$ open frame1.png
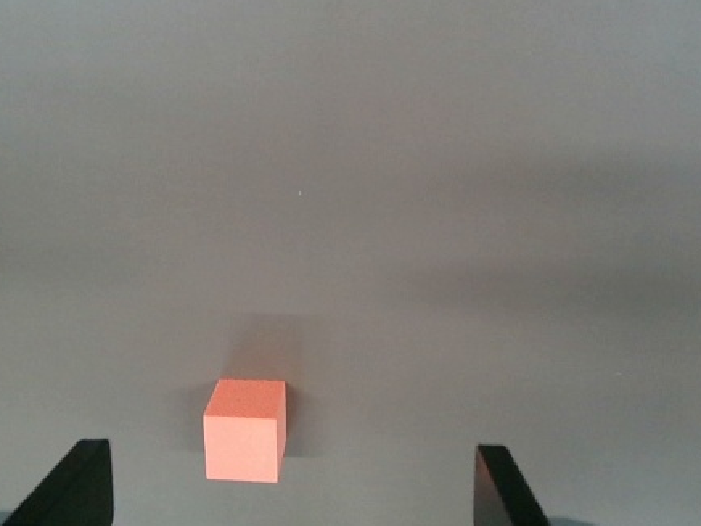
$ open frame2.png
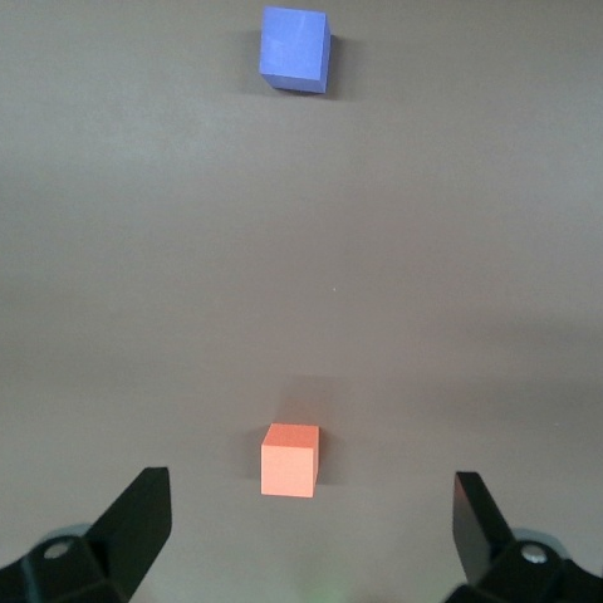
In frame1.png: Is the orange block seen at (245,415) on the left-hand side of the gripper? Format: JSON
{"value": true}
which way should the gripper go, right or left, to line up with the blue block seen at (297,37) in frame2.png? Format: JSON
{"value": "left"}
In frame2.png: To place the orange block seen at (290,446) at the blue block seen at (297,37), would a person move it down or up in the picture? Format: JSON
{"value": "up"}
